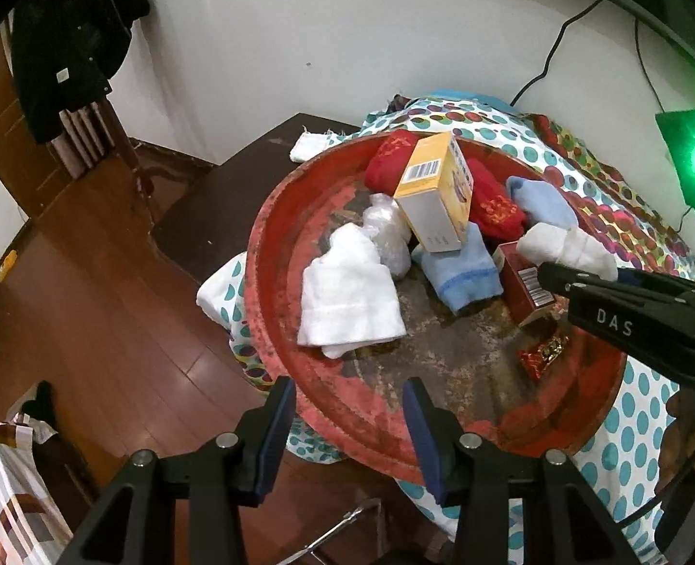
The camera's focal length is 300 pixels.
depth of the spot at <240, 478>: 60 mm
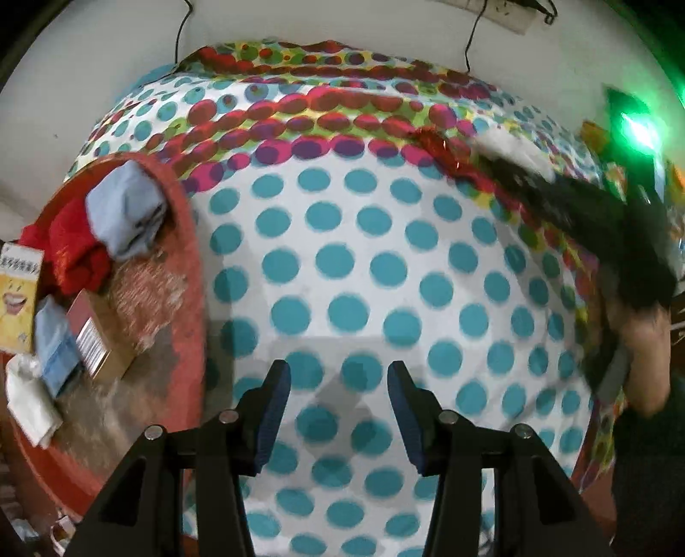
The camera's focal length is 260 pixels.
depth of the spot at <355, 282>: 162 mm
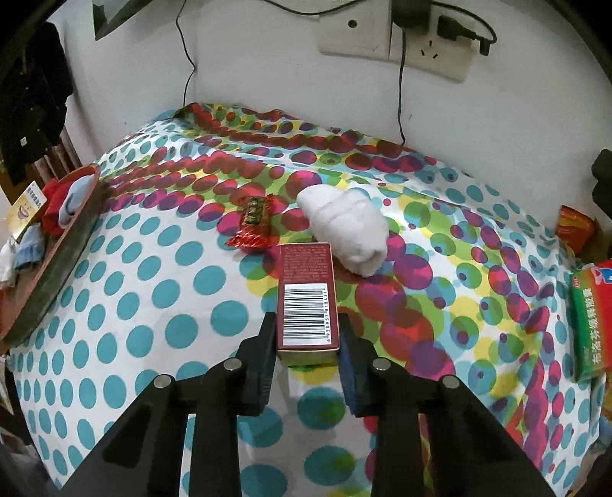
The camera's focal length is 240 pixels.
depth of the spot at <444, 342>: 123 mm
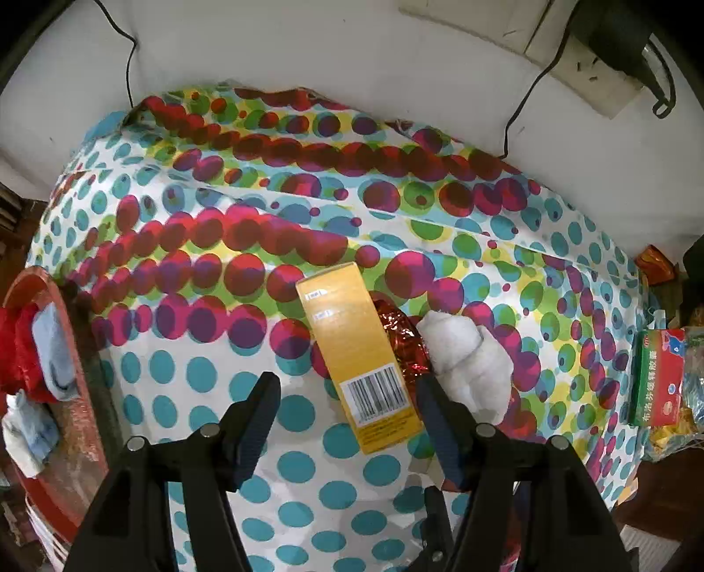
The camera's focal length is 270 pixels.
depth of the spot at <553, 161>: 161 mm
